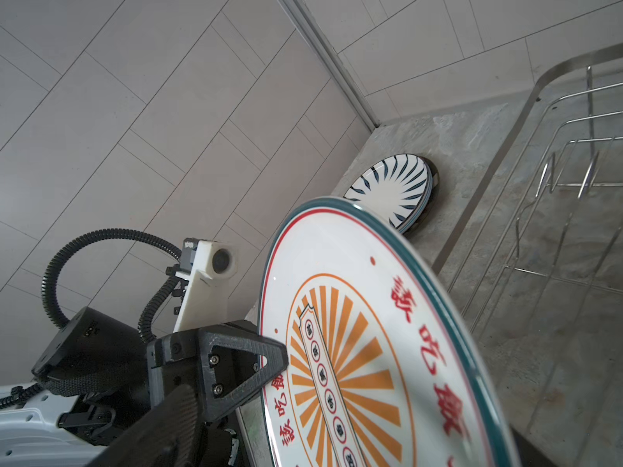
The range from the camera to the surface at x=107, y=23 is 0.527 m.
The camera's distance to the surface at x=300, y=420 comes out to 0.164 m.
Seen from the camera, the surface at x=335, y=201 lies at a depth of 0.113 m.
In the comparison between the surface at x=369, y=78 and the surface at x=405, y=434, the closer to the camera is the surface at x=405, y=434.
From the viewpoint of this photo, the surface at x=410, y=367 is 0.083 m away.
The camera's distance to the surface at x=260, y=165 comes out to 0.694 m.
